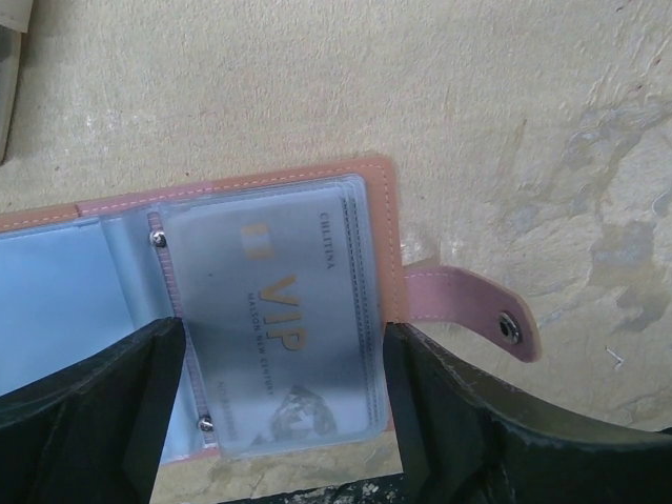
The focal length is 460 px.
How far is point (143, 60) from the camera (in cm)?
13.5
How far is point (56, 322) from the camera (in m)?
0.146
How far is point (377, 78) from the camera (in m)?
0.142
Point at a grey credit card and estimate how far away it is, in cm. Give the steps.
Location: (270, 249)
Endpoints: (190, 333), (377, 303)
Size in the image = sqrt((377 - 190)**2 + (333 - 303)**2) = 189 px
True size ~ 6.2 cm
Distance = focal length * true size / size in the image = 460 * 6.2 / 189 = 15.1 cm
